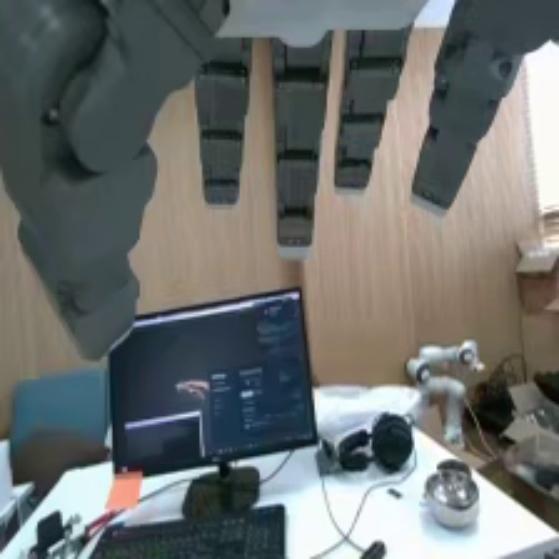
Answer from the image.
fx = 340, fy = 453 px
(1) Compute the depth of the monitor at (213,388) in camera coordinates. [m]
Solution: 0.942 m
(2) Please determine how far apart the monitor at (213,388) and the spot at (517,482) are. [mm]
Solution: 1894 mm
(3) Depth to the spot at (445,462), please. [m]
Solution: 0.893 m
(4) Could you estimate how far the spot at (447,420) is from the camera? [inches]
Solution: 105.3 in
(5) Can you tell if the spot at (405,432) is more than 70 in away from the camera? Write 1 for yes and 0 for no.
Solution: 0
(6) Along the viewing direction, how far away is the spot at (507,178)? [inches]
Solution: 119.4 in
